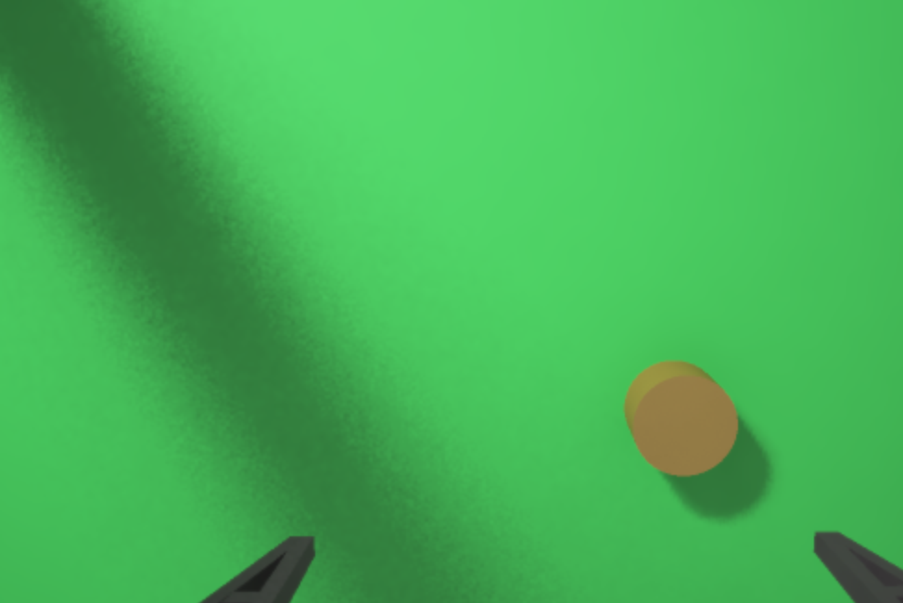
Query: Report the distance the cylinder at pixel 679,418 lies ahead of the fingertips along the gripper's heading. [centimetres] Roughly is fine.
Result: about 9 centimetres
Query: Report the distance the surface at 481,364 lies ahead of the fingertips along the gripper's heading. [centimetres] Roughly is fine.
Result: about 11 centimetres
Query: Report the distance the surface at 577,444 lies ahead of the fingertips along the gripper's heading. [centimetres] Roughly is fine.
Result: about 11 centimetres
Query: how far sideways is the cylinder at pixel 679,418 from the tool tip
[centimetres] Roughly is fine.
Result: right 4 centimetres
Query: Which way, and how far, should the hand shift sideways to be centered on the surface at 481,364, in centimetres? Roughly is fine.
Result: left 2 centimetres
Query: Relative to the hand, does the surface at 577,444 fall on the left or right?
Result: right
